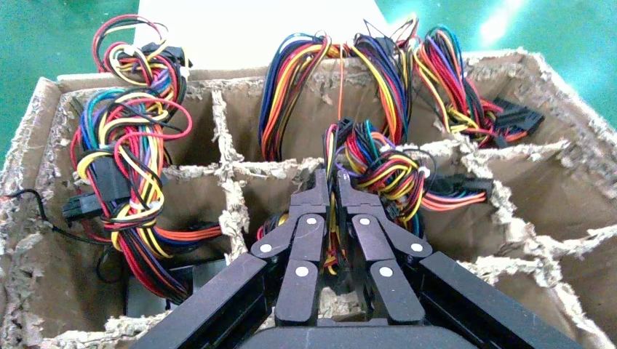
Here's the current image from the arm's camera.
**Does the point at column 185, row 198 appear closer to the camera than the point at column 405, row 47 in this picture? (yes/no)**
yes

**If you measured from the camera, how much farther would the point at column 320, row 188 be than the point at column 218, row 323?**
6.1 centimetres

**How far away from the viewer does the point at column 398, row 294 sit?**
8.1 centimetres

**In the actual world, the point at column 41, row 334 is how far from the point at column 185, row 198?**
10.1 centimetres

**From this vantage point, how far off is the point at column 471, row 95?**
25.9 centimetres

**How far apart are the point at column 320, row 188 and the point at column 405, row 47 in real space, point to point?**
18.5 centimetres

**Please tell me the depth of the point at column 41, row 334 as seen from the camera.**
14.7 centimetres

